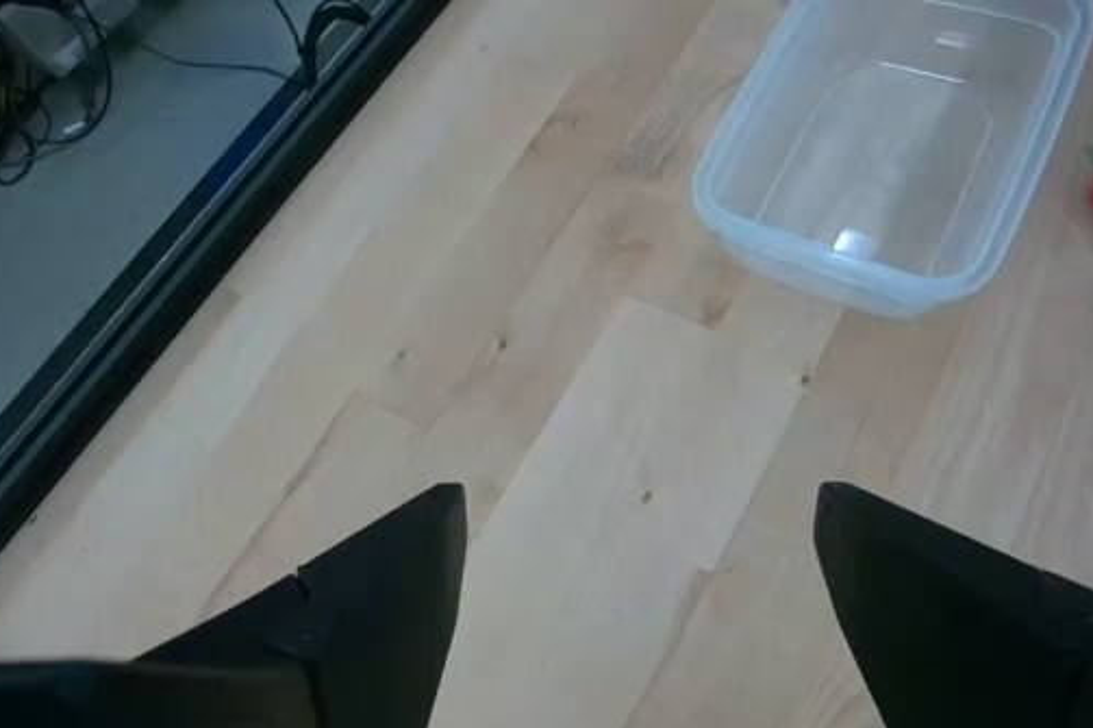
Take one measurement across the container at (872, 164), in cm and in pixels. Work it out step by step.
Actual size ≈ 12.4 cm
Edges: (754, 69), (1036, 180)
Size in pixels = √((1036 − 754)² + (180 − 69)²) = 303 px
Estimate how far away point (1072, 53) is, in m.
0.28
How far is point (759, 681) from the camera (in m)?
0.26
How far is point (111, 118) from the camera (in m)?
1.75
